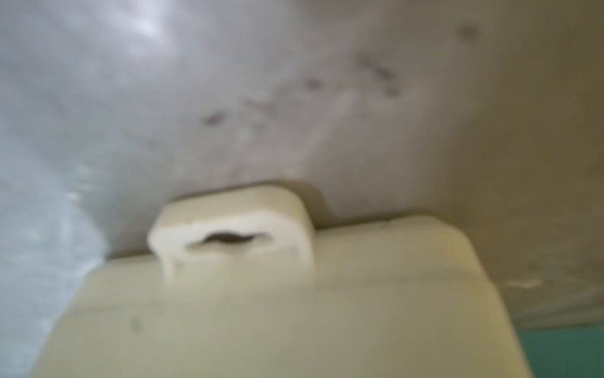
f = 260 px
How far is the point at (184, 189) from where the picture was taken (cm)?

6.0 cm

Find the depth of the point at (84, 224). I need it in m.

0.068 m

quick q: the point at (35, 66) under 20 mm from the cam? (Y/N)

N

